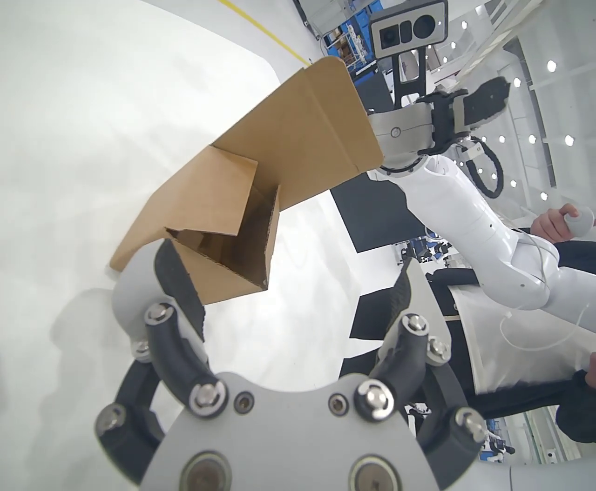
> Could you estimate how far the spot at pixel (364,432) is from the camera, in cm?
About 5.1 centimetres.
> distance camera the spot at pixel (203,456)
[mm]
The depth is 47 millimetres.
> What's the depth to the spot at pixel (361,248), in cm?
The depth is 118.8 centimetres.
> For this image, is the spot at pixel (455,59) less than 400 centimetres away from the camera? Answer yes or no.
no
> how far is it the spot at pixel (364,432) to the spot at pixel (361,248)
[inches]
My estimate is 47.0 inches.
